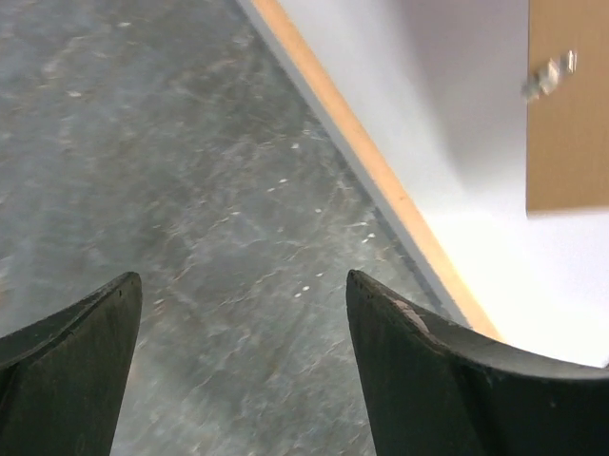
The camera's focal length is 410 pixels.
Report fingertip-to-brown board near (586, 118) range.
Answer:
Approx. 182mm
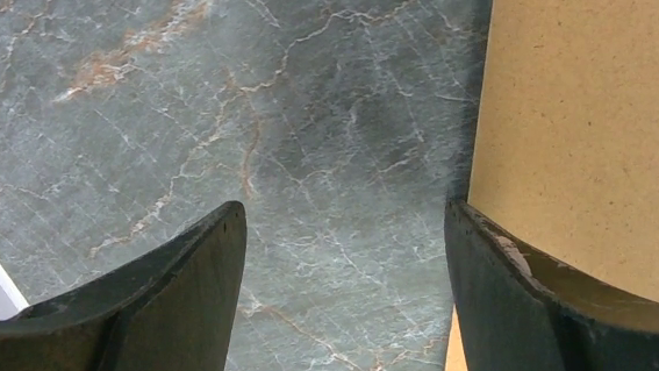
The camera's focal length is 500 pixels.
Report fingertip-to-hardboard near (656, 155) range.
Answer:
Approx. 84mm
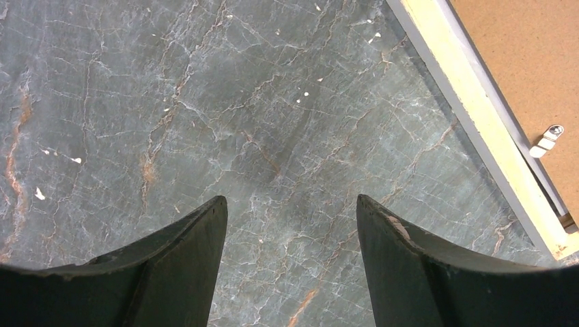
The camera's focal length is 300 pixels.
Report fingertip-to-small metal clip range.
Answer:
Approx. 177mm
